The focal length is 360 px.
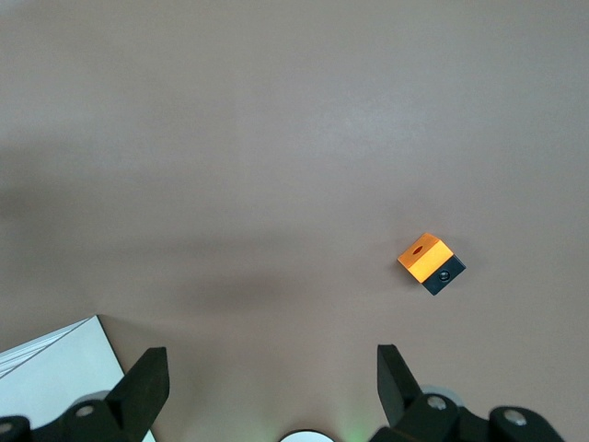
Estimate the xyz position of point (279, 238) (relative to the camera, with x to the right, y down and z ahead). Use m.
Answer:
(-0.032, 0.029, 0.658)

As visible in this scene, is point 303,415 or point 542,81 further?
point 303,415

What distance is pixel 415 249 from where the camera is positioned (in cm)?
62.4

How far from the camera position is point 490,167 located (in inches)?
24.51

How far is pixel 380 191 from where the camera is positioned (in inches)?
25.11

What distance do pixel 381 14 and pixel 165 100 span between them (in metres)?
0.401

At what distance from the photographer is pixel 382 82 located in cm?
61.0

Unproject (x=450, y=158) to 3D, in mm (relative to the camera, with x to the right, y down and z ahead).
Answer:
(270, -112, 624)

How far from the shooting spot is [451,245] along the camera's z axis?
64.6 cm

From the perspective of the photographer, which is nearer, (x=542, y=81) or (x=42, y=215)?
(x=542, y=81)

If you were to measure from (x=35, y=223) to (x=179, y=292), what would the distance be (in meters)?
0.304

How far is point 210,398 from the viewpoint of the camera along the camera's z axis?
2.341 ft

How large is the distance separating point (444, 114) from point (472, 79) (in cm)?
7.3

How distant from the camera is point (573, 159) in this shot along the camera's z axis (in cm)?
61.4

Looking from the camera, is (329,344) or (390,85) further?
(329,344)

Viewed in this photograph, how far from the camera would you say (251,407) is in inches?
28.07

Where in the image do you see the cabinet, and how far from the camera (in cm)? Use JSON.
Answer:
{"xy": [46, 378], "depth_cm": 53.8}

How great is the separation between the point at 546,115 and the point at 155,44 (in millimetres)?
686
